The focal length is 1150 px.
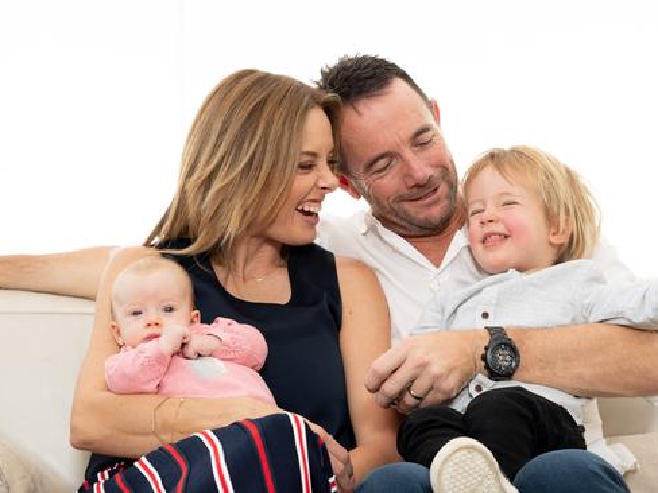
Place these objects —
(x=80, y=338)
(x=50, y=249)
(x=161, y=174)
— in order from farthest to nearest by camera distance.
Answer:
(x=161, y=174)
(x=50, y=249)
(x=80, y=338)

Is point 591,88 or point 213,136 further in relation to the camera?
point 591,88

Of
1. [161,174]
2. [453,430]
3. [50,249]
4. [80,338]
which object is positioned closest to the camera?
[453,430]

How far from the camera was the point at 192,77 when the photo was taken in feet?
14.6

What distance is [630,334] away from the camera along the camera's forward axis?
6.71 feet

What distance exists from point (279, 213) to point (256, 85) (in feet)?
0.84

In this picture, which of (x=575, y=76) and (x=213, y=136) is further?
(x=575, y=76)

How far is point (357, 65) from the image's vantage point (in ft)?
8.44

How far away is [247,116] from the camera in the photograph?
2.17 metres

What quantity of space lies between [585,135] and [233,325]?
2771 mm

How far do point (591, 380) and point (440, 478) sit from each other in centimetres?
54

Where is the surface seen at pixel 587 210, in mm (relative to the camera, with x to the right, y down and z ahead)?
(497, -69, 2217)

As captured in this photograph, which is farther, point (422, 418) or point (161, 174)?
point (161, 174)

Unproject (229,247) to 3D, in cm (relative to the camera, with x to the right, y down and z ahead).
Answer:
(-19, 0, 220)

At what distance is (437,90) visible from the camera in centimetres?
447

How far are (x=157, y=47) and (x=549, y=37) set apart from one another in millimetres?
1529

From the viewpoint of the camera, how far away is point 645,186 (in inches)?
177

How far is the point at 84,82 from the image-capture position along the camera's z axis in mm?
4496

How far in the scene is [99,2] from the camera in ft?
14.6

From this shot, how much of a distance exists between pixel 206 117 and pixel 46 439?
2.30 feet

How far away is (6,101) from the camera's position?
176 inches

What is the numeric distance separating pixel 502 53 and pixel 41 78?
1.80m

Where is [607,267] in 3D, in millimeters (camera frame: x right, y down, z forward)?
(548, 41, 2265)
